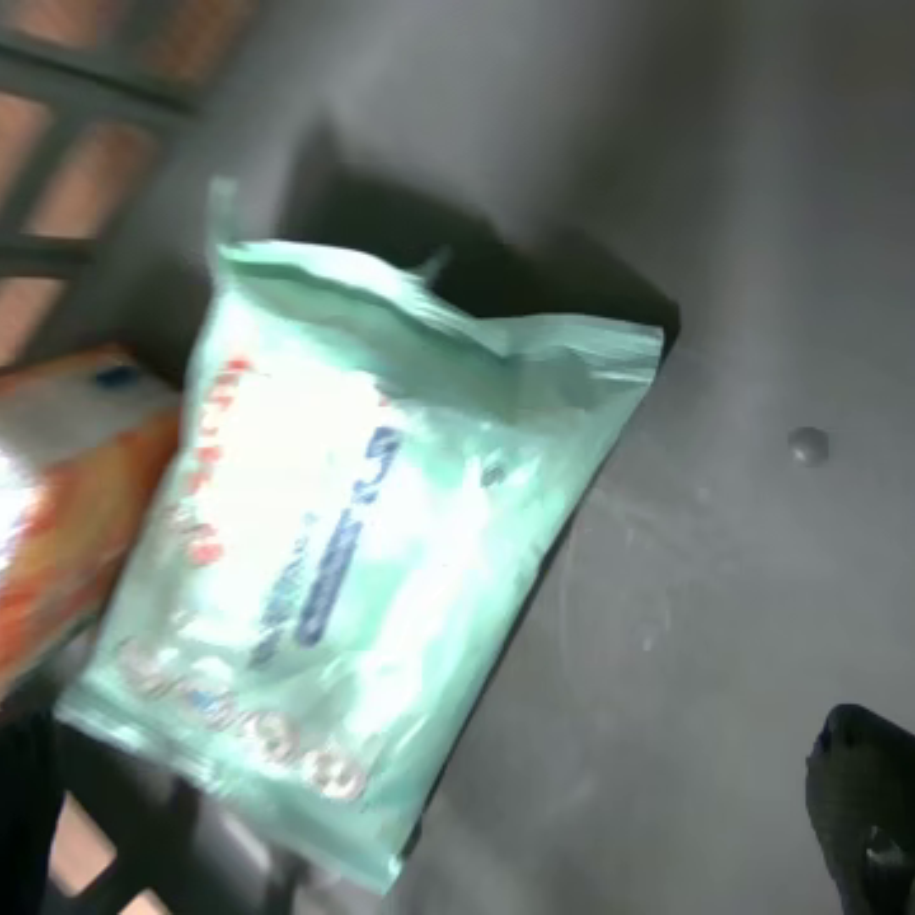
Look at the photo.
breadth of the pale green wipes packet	3 in
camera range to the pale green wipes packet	5 in
